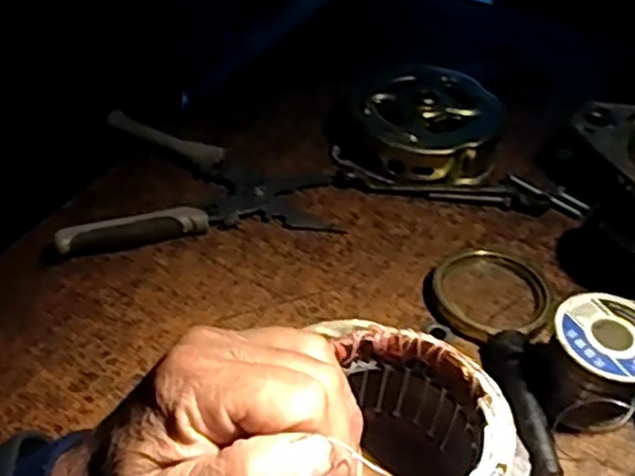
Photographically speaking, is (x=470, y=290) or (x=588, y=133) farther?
(x=588, y=133)

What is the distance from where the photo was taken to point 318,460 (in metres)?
0.232

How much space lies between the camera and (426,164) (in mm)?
495

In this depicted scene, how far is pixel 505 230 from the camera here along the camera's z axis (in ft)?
1.574

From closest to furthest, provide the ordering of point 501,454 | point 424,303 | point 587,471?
point 501,454 < point 587,471 < point 424,303

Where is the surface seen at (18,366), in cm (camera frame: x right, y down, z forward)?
(-17.0, 7.3, 37.7)

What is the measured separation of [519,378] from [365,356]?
101 millimetres

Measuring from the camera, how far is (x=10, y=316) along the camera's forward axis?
0.402 meters

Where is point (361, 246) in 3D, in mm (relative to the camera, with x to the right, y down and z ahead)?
(27, 6, 461)

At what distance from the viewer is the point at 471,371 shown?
313mm

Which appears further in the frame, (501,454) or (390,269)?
(390,269)

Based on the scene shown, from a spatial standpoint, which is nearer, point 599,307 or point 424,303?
point 599,307

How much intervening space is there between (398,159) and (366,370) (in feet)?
0.665

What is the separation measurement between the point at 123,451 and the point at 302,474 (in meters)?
0.063

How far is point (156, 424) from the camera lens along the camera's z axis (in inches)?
9.24

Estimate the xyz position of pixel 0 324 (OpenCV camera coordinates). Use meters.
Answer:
(-0.191, 0.053, 0.398)

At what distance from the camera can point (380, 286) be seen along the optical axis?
44.0cm

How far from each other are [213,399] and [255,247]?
228mm

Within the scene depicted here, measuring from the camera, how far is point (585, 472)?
36.3 cm

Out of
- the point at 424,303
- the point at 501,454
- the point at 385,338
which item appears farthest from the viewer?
the point at 424,303

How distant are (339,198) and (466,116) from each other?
4.43 inches

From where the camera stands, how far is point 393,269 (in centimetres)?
45.0

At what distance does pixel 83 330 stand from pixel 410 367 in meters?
0.191
